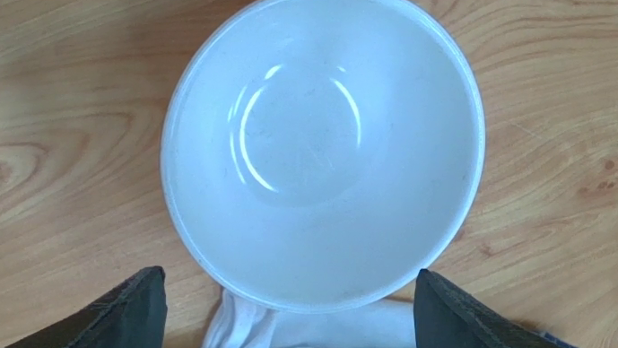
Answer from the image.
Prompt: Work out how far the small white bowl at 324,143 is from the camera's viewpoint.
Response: 0.245m

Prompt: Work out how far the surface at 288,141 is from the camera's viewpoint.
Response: 0.241m

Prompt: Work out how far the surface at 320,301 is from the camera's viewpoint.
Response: 0.217m

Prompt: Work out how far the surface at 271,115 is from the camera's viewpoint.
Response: 0.236m

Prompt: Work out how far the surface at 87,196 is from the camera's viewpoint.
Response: 0.241m

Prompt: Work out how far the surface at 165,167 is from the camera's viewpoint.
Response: 0.189m

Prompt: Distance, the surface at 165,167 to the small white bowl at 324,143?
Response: 0.078m

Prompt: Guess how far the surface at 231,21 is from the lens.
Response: 0.185m

